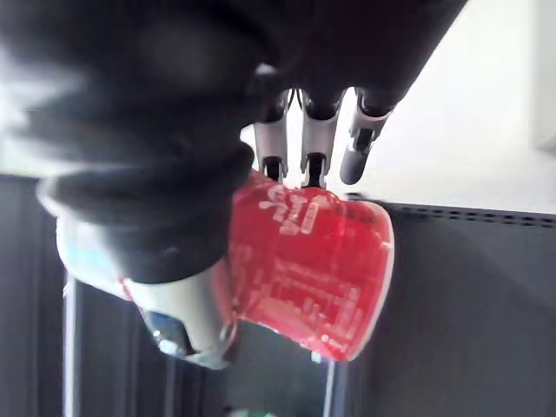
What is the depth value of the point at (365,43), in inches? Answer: 2.7 inches
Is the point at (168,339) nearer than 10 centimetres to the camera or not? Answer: Yes
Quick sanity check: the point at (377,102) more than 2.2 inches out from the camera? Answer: Yes
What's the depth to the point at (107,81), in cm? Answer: 4.0 centimetres
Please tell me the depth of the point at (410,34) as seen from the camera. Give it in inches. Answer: 2.6 inches
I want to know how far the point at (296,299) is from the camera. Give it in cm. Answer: 9.5 centimetres
